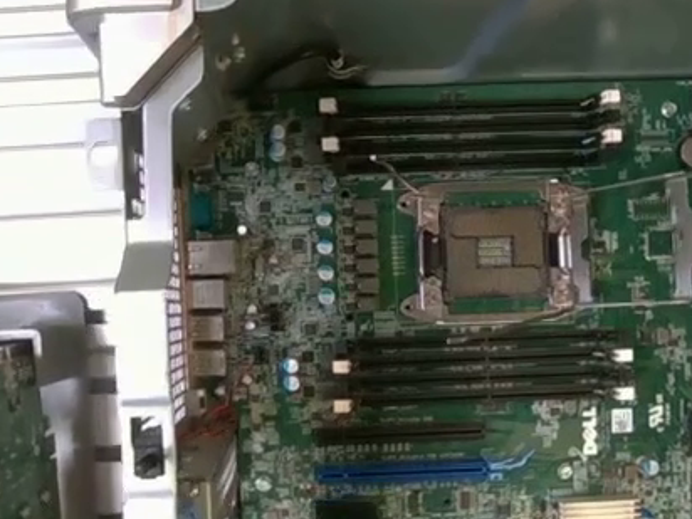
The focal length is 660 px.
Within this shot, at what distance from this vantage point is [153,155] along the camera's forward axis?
221 mm

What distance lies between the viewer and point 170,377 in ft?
0.661

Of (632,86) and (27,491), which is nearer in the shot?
(27,491)

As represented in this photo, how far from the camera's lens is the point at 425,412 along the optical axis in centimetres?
35.6

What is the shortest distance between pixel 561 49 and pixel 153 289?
0.236 meters

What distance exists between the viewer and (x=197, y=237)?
1.130 ft

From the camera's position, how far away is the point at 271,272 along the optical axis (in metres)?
0.355

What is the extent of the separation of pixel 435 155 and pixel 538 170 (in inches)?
2.21

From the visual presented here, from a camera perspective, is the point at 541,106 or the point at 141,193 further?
the point at 541,106

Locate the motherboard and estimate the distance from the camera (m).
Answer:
[281,244], 0.356 m

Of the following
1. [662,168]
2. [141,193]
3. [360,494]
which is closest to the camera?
[141,193]

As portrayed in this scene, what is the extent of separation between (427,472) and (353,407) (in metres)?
0.053

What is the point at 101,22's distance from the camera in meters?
0.213

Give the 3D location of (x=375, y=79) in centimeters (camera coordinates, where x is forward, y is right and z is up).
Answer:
(36.2, 1.5, 9.5)

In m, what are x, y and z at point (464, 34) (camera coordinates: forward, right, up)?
(0.311, 0.052, 0.100)

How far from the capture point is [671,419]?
36.5 cm

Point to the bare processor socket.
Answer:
(496, 254)

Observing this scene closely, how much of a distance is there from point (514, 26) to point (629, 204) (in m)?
0.128

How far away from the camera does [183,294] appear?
31.8 cm
